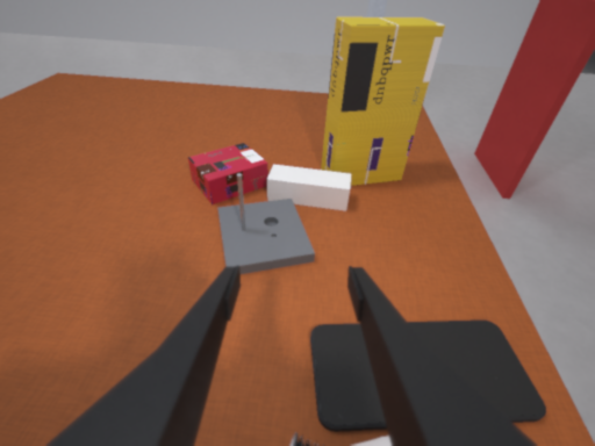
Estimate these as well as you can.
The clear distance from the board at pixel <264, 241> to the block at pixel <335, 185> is 0.005 metres.
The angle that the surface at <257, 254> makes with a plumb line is 90 deg.
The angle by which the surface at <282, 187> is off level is 89 deg.
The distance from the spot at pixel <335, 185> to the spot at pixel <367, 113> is 0.088 metres.
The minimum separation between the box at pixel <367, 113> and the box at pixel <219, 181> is 0.078 metres.
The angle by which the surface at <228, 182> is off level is 90 deg.
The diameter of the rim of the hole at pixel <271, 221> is 0.015 metres.
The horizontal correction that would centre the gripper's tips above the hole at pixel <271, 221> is 0.186 metres.
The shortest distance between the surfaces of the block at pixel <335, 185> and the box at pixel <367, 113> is 0.011 metres.
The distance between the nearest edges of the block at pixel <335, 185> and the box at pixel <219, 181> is 0.006 metres.
